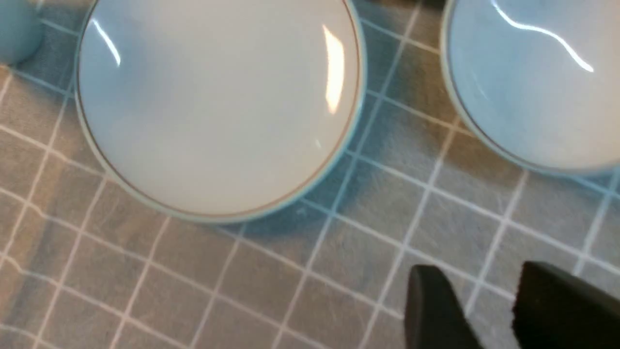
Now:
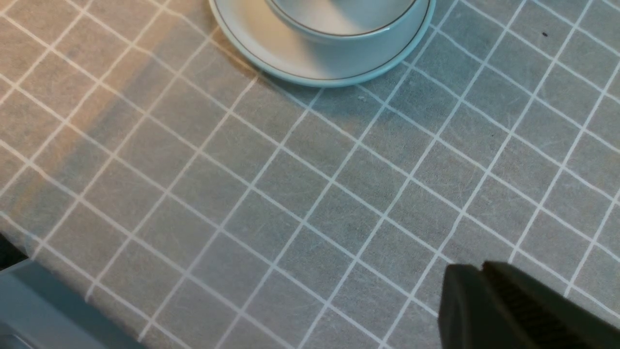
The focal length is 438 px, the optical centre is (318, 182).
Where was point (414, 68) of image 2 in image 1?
[360, 157]
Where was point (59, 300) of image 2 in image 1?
out of view
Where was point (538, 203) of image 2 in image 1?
hidden
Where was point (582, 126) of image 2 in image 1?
[609, 189]
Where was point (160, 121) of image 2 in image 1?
[76, 291]
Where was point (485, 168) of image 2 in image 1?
[476, 276]
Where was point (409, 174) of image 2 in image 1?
[376, 301]
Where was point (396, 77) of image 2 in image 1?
[340, 173]
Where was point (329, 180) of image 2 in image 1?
[280, 327]
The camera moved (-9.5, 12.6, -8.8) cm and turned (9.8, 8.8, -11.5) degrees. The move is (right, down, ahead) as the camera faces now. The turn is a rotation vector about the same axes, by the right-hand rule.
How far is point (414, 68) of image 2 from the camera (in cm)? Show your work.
Same point in image 1: (360, 157)
Lens distortion: small
With the camera's turn undone = (360, 157) rotated by (-9.8, -8.8, 11.5) degrees = (290, 234)
Shift in y = 234 − 68 = 166 px
Pixels from centre = 234 − 182 = 52 px
Depth = (focal length × move down − pixels from centre × move ahead) ÷ shift = (438 × 12.6 − 52 × (-8.8)) ÷ 166 = (5518.8 − (-457.6)) ÷ 166 = 5976.4 ÷ 166 = 36.0 cm
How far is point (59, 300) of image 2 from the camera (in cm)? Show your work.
Same point in image 1: out of view, so can't triangulate
Depth by eye ≈ 58.7 cm
